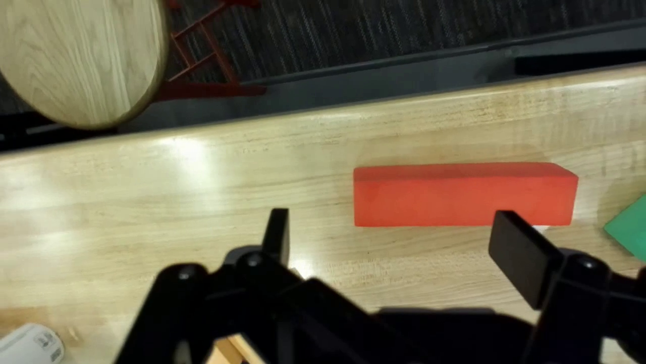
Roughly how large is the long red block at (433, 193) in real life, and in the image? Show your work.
Actual size ≈ 15.0 cm
Opposite edges: (353, 194), (576, 193)
Size in pixels = √((576 − 353)² + (194 − 193)²) = 223 px
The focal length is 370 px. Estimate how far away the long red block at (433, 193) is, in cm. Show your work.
Depth = focal length × actual size / size in pixels = 370 × 15.0 / 223 = 24.9 cm
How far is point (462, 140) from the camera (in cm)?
28.7
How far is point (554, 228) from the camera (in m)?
0.298
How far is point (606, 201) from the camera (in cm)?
28.6
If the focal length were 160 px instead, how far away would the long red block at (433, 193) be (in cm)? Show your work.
Depth = focal length × actual size / size in pixels = 160 × 15.0 / 223 = 10.8 cm
